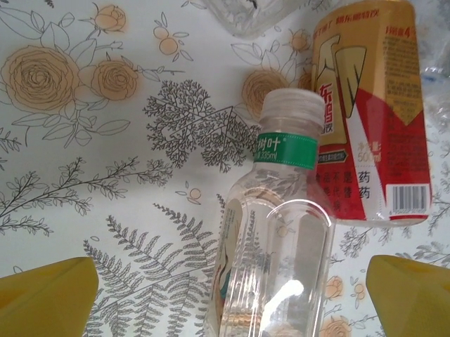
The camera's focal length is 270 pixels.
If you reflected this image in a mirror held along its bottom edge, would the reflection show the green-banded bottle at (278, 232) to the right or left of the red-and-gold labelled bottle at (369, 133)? left
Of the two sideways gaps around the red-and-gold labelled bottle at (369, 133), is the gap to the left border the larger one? yes
